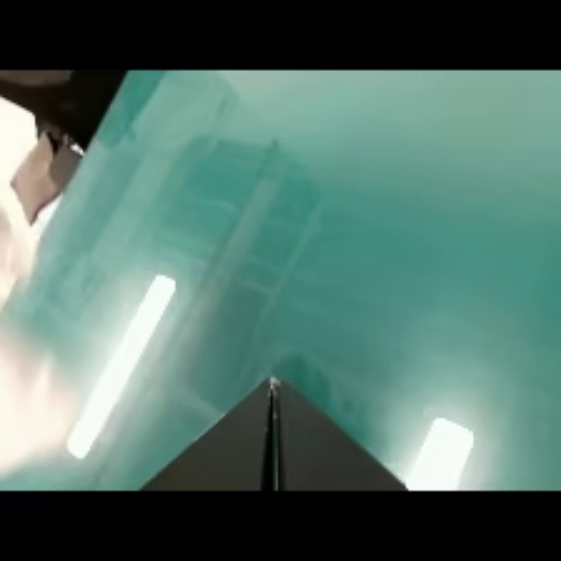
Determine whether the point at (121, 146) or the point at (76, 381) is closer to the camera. point at (76, 381)
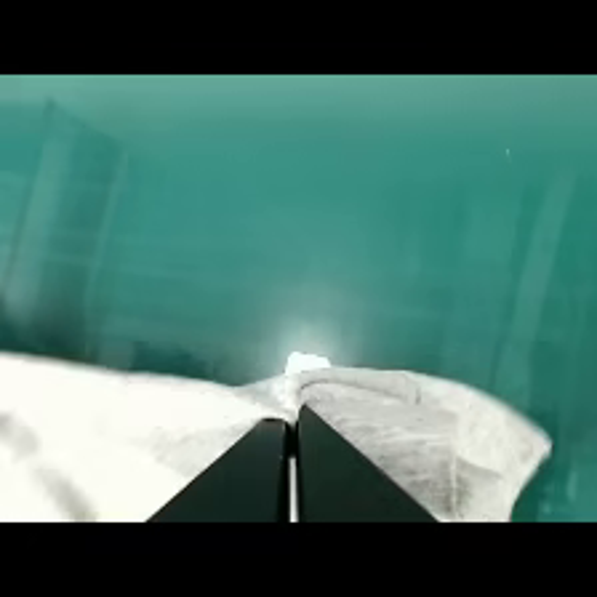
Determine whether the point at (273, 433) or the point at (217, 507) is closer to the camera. point at (217, 507)
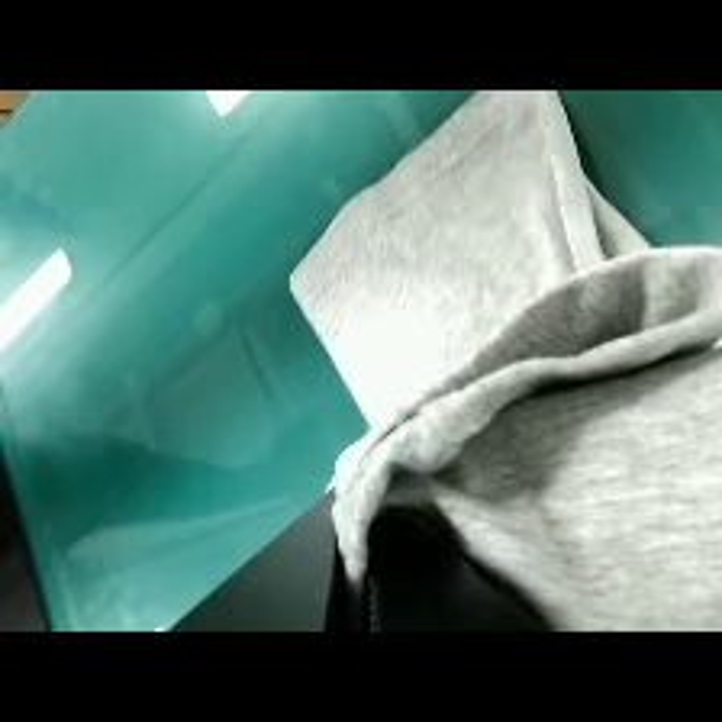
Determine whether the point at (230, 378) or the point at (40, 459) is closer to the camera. point at (230, 378)
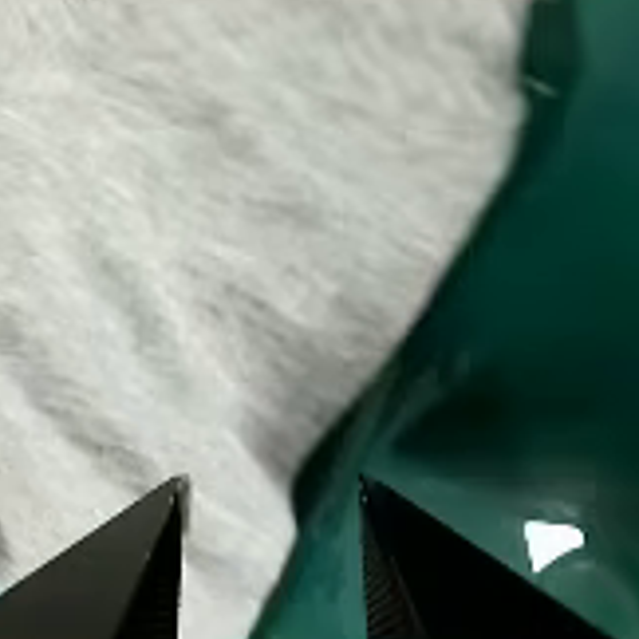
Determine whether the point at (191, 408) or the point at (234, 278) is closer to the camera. point at (234, 278)
